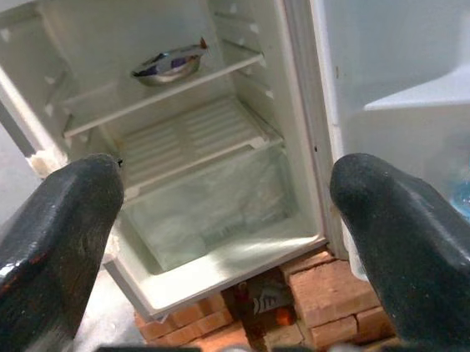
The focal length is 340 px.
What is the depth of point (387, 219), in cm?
7.7
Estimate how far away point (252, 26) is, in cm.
59.1
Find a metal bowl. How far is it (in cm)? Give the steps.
Pixel: (164, 66)
Endpoints: (137, 79), (207, 51)
Size in the image = sqrt((207 - 137)^2 + (79 - 51)^2) = 75 px
Actual size ≈ 13.8 cm
Depth = focal length * actual size / size in the image = 340 * 13.8 / 75 = 62.6 cm
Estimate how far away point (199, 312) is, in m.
0.780
